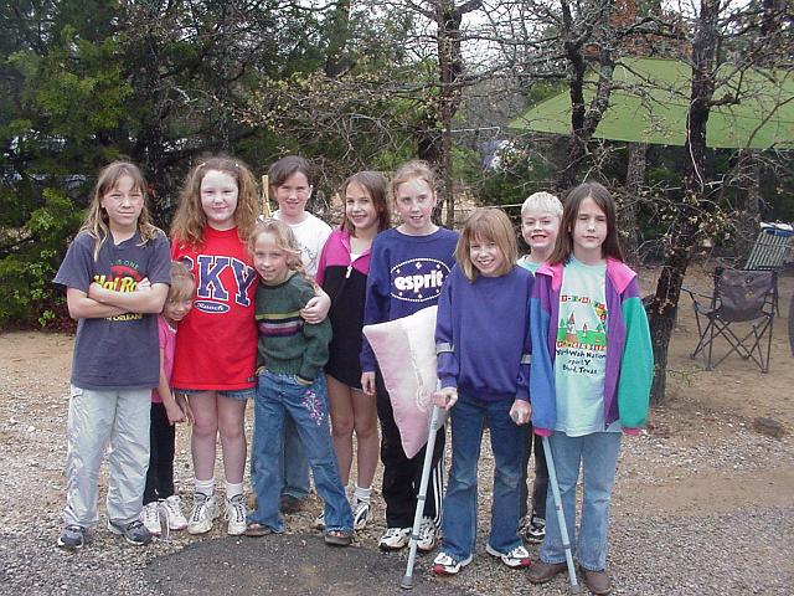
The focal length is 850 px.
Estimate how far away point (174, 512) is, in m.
4.082
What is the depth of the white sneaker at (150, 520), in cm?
401.6
